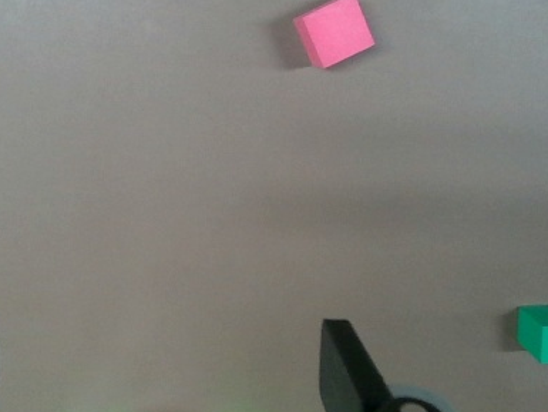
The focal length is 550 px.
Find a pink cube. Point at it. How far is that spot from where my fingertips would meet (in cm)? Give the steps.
Where the fingertips would meet: at (159, 350), depth ≈ 16.4 cm
Pink cube: at (333, 32), depth ≈ 57.8 cm
Ahead = object depth - fingertip depth = 57.8 - 16.4 = 41.4 cm
Right of the fingertips ≈ 15.7 cm
Down from the fingertips ≈ -17.7 cm
Straight-line distance = √(ahead² + right² + down²) = √(41.4² + 15.7² + (-17.7)²) = 47.7 cm
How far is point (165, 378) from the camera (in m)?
0.723
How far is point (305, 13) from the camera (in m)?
0.633
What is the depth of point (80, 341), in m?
0.716
